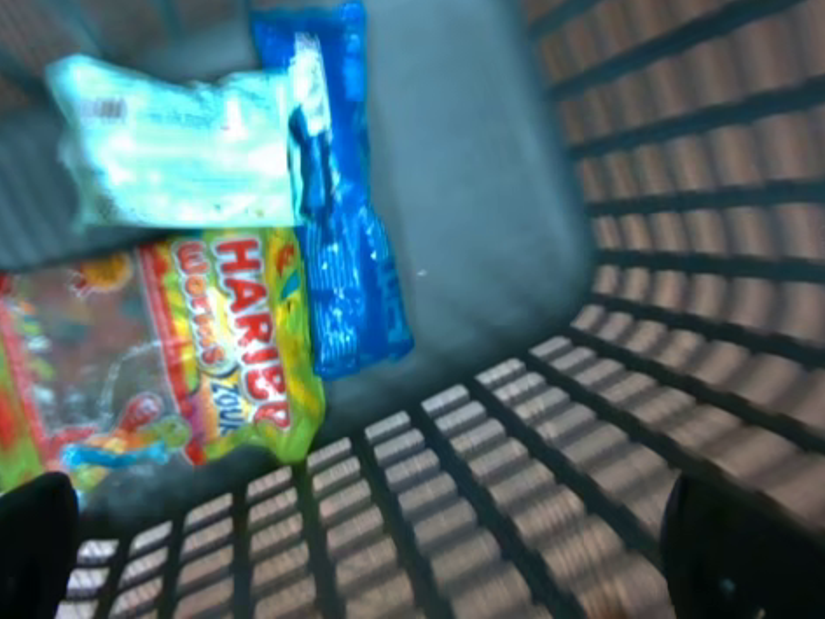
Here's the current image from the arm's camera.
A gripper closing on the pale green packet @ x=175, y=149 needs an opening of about 0.07 m.
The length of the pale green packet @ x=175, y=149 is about 0.12 m.
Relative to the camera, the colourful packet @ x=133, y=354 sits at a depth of 0.30 m.
